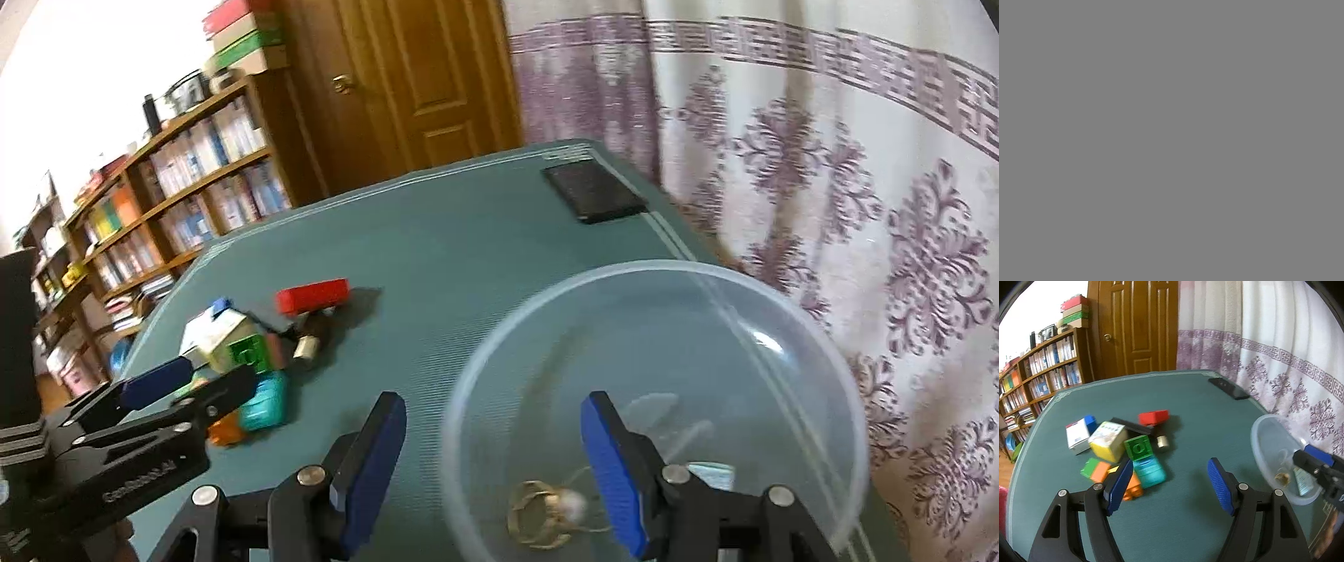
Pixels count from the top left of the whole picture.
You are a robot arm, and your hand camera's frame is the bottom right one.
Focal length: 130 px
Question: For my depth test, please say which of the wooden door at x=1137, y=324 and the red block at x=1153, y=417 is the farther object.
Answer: Looks like the wooden door.

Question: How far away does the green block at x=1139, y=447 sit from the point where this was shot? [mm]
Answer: About 192 millimeters from the camera.

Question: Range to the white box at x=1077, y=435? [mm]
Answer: Approximately 214 millimeters.

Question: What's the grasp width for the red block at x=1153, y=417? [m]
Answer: 0.026 meters, roughly.

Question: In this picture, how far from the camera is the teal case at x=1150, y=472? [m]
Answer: 0.181 meters from the camera.

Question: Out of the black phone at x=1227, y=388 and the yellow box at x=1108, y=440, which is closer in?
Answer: the yellow box

